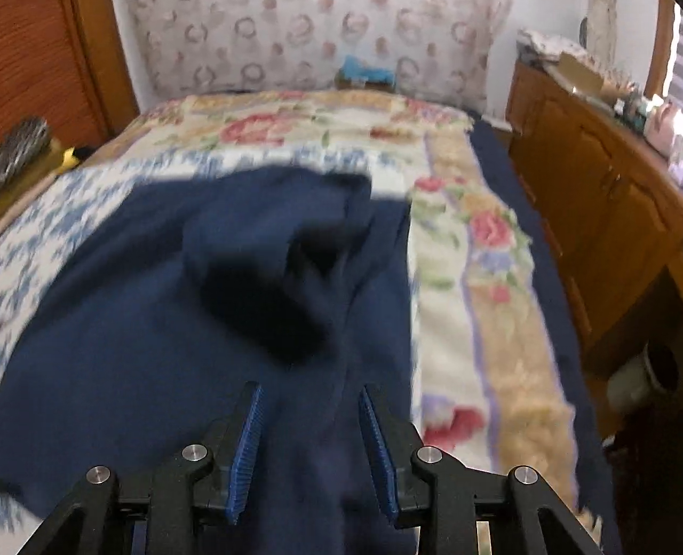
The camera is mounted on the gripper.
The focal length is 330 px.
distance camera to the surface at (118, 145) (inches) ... 35.9
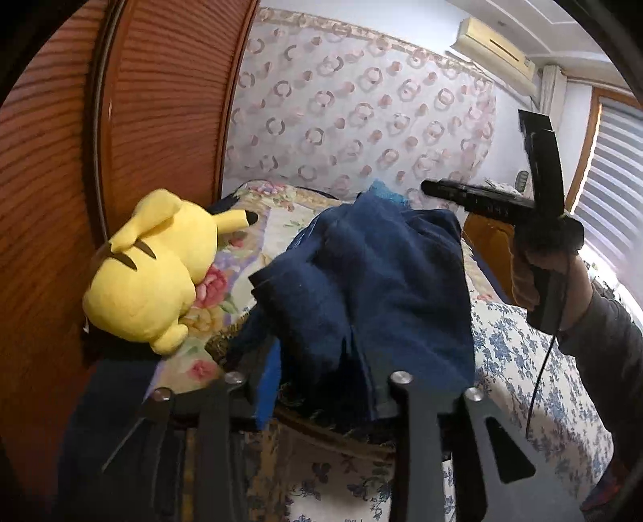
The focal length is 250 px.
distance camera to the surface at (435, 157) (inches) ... 69.5
